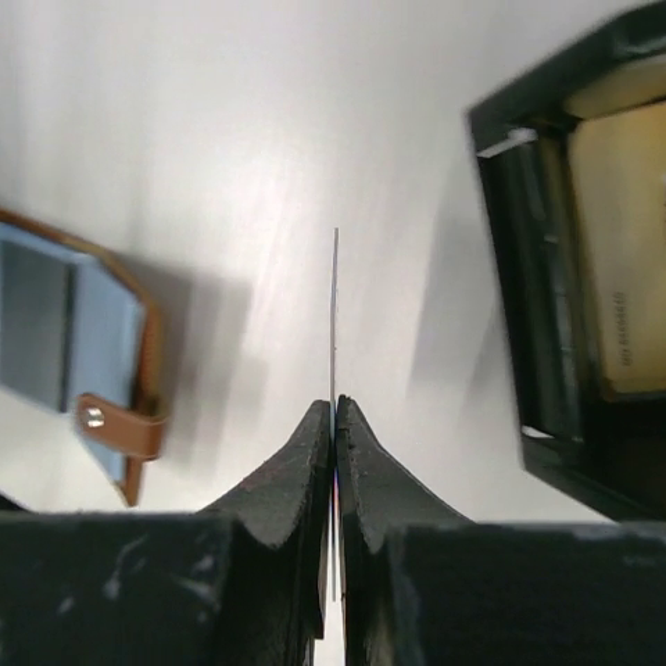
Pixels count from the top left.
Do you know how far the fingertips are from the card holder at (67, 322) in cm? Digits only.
19.3

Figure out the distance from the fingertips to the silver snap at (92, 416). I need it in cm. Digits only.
13.2

